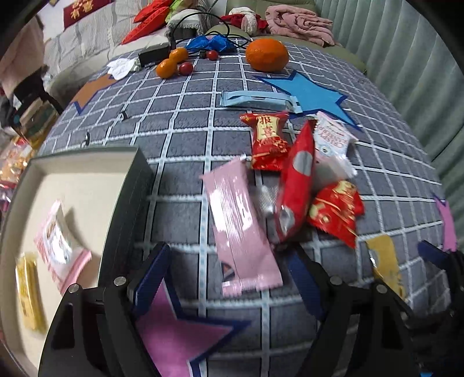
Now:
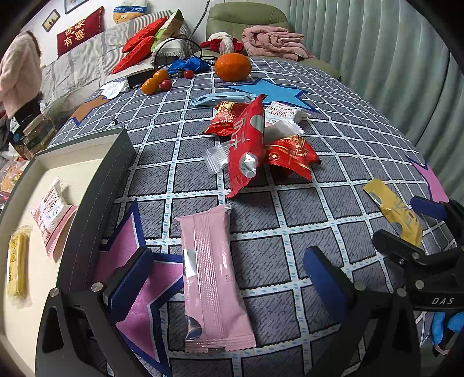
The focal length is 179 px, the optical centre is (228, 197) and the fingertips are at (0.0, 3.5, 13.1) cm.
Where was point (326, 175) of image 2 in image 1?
[365, 225]
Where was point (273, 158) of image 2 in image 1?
[324, 222]
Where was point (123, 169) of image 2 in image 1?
[141, 200]
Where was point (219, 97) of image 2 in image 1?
[256, 99]
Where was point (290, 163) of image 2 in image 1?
[340, 229]
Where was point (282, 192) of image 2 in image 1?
[324, 251]
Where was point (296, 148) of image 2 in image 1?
[349, 208]
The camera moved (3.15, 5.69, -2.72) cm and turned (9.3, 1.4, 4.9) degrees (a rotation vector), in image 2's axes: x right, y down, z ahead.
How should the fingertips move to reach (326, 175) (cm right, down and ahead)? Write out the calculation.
In image 1: (365, 225)
Lens distortion: too large to triangulate
Estimated depth ≈ 15.2 cm
Right of the camera ≈ 9.5 cm
Down from the camera ≈ -2.2 cm
From the fingertips = (right, down, depth) - fingertips = (9.5, -2.2, 15.2) - (0.0, 3.5, 13.1) = (9.5, -5.7, 2.1) cm
Between the fingers? no
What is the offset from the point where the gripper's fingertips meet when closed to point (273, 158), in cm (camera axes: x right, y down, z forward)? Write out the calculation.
In image 1: (324, 222)
Lens distortion: large, but it mostly cancels out here
Corrected for the turn = (324, 222) rotated by (-9.3, -1.4, -4.9) degrees = (325, 244)
Disparity in y = 244 - 158 = 86 px
Pixels from centre = 244 - 197 = 47 px
Depth = (focal length · move down - pixels from centre · move ahead) / disparity = (179 · 5.69 - 47 · (-2.72)) / 86 = (1018.51 - (-127.84)) / 86 = 1146.35 / 86 = 13.3 cm
Right of the camera ≈ 3.6 cm
Down from the camera ≈ -3.1 cm
From the fingertips = (right, down, depth) - fingertips = (3.6, -3.1, 13.3) - (0.0, 3.5, 13.1) = (3.6, -6.6, 0.2) cm
Between the fingers? no
